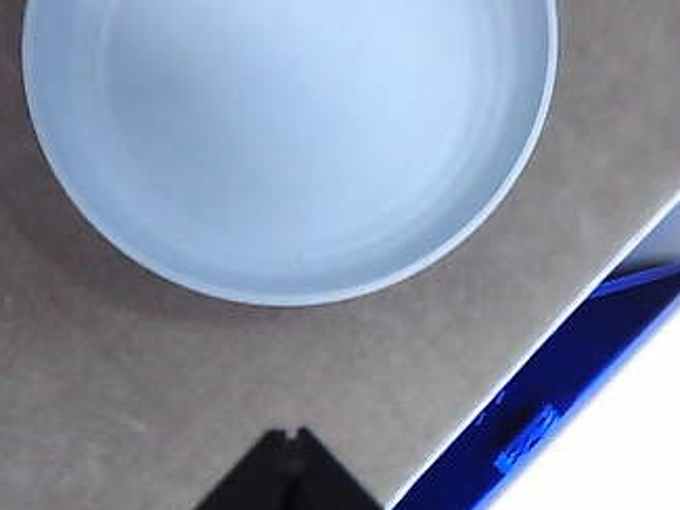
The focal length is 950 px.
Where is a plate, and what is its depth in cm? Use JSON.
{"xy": [291, 44], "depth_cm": 36.7}
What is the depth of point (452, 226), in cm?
34.2
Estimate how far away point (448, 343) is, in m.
0.354
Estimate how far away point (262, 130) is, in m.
0.364
